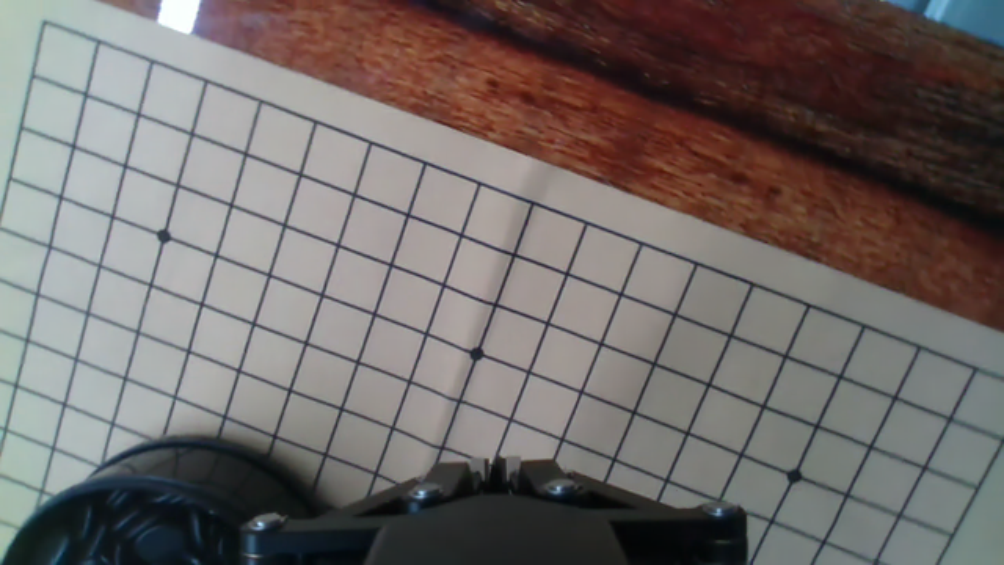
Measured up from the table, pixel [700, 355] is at 0.0 inches.
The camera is 11.4 inches above the table.
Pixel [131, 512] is 1.9 inches above the table.
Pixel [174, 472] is 1.6 inches above the table.
